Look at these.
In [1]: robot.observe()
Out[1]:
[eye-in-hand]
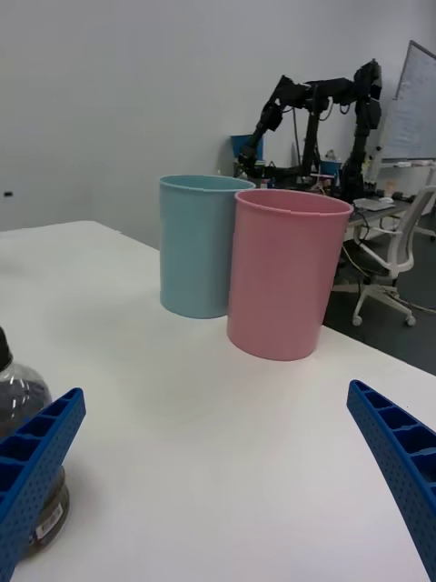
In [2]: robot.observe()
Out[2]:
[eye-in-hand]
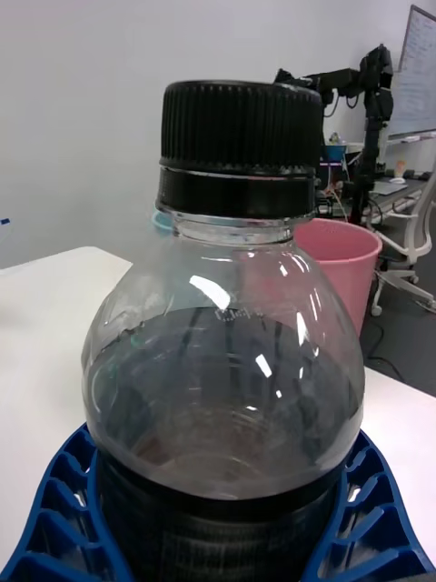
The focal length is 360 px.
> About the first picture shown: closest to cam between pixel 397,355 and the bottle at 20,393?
the bottle at 20,393
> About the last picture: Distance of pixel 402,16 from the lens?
~3.072 metres
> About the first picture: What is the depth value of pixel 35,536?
~0.263 metres
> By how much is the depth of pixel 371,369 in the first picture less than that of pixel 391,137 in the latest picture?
2.546 metres
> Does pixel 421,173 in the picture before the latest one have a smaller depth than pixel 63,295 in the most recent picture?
nope
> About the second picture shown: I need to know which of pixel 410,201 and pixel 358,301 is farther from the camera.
pixel 410,201
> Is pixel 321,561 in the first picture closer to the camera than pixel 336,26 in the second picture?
yep
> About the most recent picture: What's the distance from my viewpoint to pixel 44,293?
~0.797 metres
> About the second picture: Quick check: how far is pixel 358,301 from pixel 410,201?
~2.578 metres
